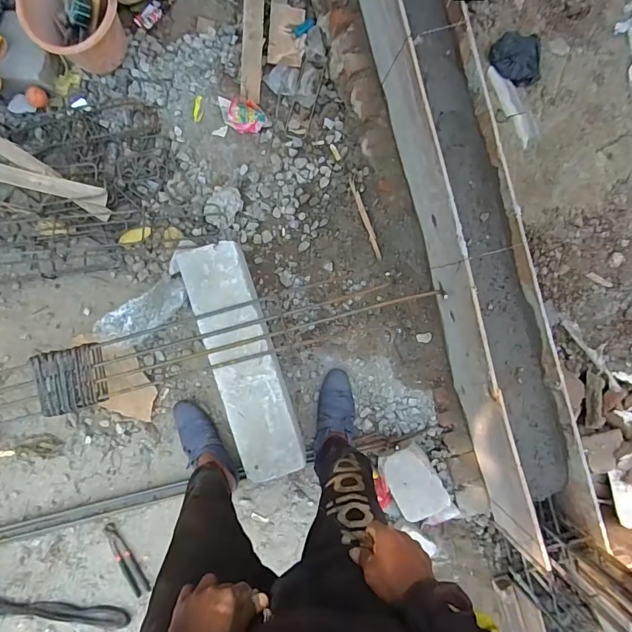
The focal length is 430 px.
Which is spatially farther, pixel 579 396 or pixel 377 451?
pixel 377 451

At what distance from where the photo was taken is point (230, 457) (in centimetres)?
121.9

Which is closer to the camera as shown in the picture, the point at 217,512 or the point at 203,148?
the point at 217,512

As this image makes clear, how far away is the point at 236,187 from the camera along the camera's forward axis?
1.252 metres

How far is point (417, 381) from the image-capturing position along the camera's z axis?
4.041ft

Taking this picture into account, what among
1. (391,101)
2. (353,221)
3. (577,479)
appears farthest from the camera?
(353,221)

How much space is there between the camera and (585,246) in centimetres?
108.9

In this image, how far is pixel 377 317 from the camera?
4.052ft

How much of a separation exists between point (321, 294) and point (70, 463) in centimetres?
87.1

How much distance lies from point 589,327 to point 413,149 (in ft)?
2.083

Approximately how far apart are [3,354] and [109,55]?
0.889 meters

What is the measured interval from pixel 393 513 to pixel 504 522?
29.6 cm

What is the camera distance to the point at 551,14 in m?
1.077

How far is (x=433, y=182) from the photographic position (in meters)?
1.013

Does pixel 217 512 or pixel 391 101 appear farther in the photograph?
pixel 391 101

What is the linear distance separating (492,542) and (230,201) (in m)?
1.229

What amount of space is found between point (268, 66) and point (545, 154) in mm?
813

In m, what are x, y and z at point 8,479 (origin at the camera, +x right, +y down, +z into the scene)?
(-0.881, 0.467, 1.231)

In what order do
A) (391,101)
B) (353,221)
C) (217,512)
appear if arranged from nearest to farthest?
1. (217,512)
2. (391,101)
3. (353,221)

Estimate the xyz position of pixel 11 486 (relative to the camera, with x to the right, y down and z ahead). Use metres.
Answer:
(-0.873, 0.489, 1.232)

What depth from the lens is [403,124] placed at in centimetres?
111.8

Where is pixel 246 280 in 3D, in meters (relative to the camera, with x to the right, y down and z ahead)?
(-0.172, -0.088, 1.068)

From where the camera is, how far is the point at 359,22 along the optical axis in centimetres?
116.1
